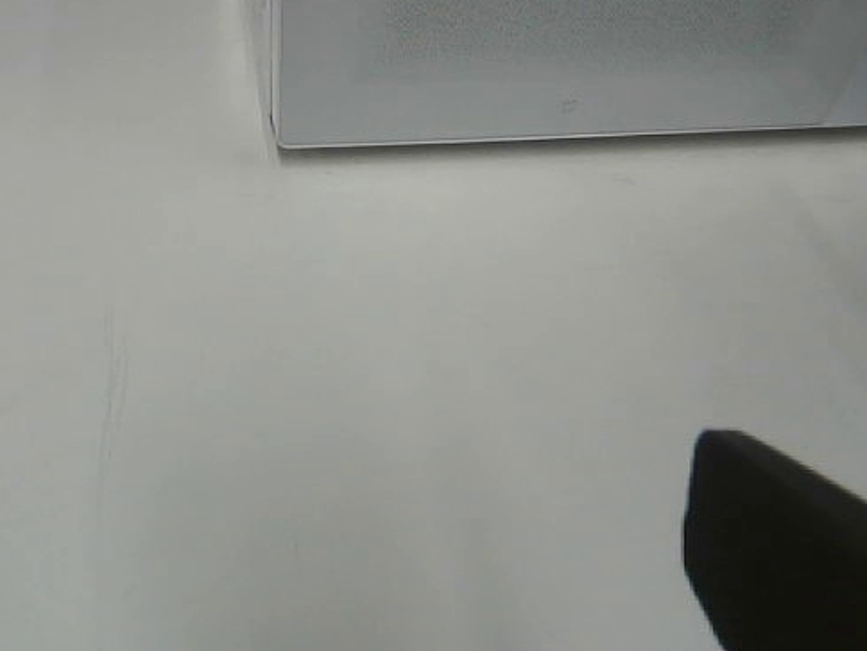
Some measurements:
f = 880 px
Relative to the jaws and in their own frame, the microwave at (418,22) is 2 inches right, 2 inches up and 15 inches forward.
